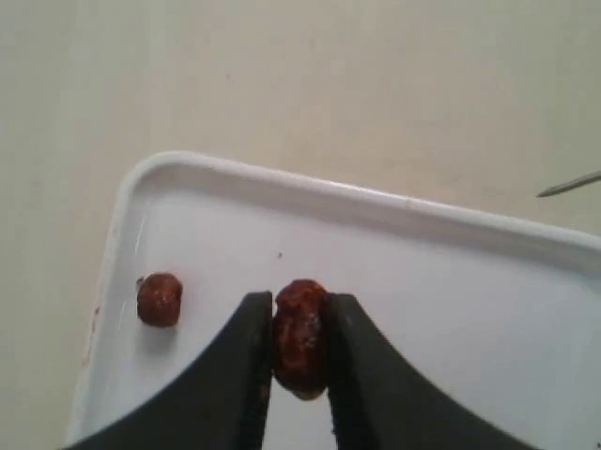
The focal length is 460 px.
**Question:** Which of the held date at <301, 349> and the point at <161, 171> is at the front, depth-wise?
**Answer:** The held date at <301, 349>

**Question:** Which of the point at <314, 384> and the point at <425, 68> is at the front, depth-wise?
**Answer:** The point at <314, 384>

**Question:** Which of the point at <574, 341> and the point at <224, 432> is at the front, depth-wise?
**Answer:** The point at <224, 432>

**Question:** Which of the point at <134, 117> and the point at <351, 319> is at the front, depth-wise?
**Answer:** The point at <351, 319>

